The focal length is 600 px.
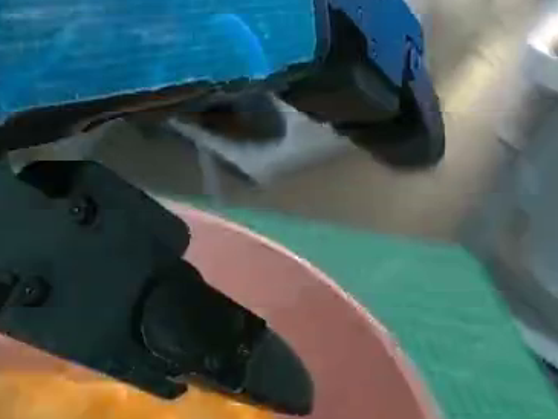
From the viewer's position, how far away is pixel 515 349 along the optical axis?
1.309ft

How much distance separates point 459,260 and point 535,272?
0.58 metres

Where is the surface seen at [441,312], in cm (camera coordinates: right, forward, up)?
(11.0, 40.6, -7.0)

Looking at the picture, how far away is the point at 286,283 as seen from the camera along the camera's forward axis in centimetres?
24.8

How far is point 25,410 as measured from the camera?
20.5cm

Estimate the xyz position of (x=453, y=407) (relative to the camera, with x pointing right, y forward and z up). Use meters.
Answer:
(0.098, 0.339, -0.111)

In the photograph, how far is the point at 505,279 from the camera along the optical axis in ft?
3.37

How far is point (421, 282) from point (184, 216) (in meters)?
0.23

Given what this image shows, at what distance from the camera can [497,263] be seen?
3.354 ft

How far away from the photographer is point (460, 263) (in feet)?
1.51

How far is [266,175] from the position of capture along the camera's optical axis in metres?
1.76

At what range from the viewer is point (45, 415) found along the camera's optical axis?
0.673ft

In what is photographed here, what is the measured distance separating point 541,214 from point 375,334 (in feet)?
2.56

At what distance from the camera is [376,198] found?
189.0 cm

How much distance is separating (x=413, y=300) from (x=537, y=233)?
616 millimetres

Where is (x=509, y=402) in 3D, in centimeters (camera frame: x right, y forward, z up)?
(13.7, 35.6, -11.5)

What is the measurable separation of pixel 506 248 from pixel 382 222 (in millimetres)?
810
